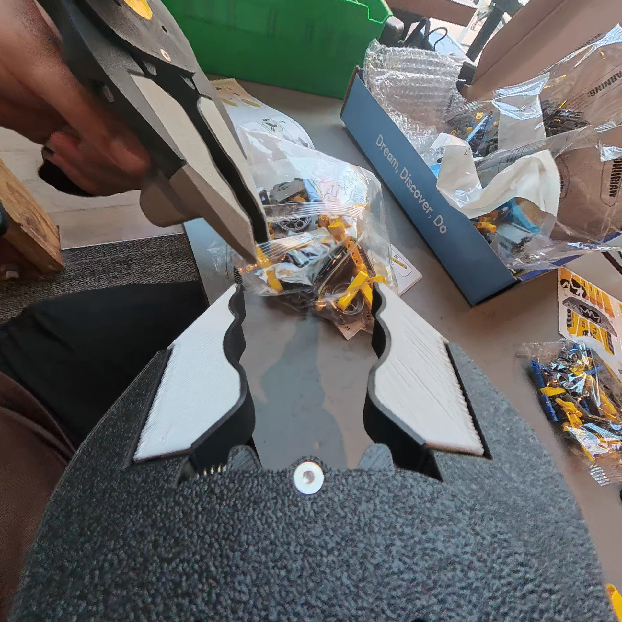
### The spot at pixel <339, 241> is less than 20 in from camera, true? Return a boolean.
True

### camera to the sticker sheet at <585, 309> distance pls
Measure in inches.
13.4 in.

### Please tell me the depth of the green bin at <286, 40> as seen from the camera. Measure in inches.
12.8 in.

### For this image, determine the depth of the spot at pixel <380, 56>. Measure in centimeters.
32.8 cm.

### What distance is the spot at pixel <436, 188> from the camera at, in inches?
9.9 in.

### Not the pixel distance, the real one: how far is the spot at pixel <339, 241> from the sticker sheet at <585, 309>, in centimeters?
35.8 cm.

